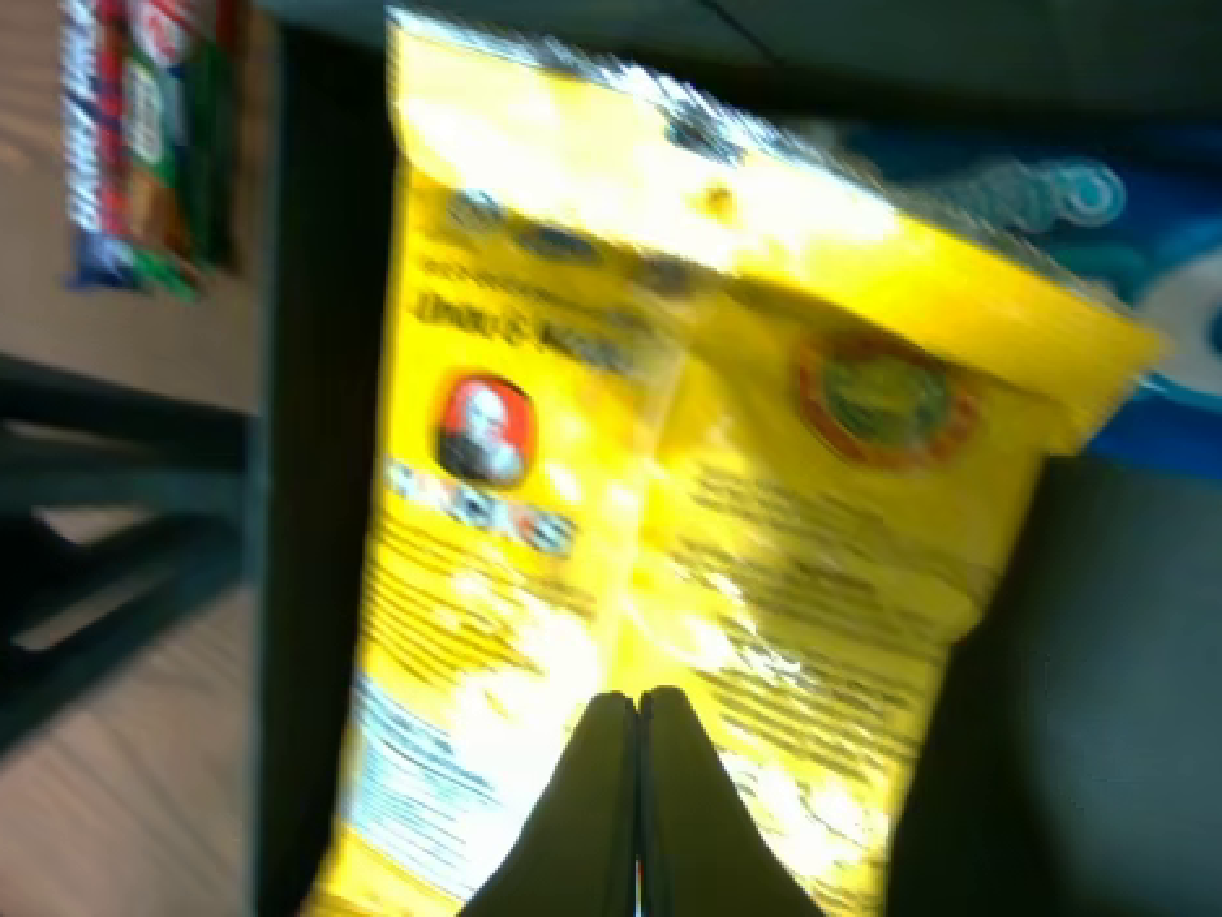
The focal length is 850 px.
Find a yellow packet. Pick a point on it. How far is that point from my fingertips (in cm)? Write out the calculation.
Where the fingertips would meet: pixel (623, 754), depth: about 9.5 cm
Yellow packet: pixel (741, 386), depth: about 12.3 cm
Forward = object depth - fingertip depth = 12.3 - 9.5 = 2.8 cm
Right of the fingertips: about 1.7 cm
Down from the fingertips: about -4.3 cm
Total distance = sqrt(forward^2 + right^2 + down^2) = sqrt(2.8^2 + 1.7^2 + (-4.3)^2) = 5.4 cm
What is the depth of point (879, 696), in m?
0.123
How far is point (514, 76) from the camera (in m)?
0.124
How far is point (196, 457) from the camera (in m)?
0.168
